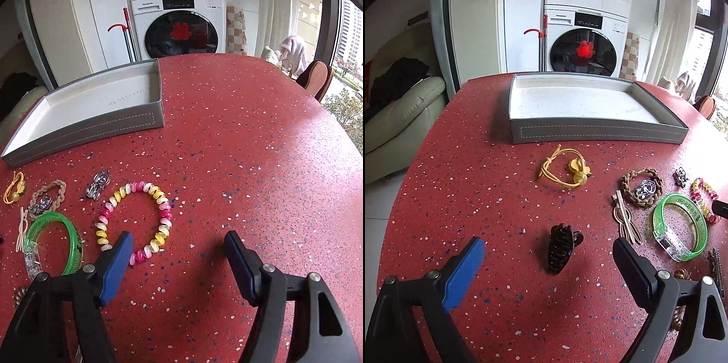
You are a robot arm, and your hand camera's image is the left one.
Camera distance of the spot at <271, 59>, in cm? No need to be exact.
About 56 centimetres from the camera.
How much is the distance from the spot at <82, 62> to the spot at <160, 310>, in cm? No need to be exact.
Straight line: 113 centimetres.
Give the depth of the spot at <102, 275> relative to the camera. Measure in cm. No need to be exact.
Roughly 7 centimetres from the viewpoint.
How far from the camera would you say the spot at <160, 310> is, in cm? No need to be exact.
Somewhere near 10 centimetres.
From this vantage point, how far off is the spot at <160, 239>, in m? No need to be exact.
Its depth is about 0.12 metres.
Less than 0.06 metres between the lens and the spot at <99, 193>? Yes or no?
no
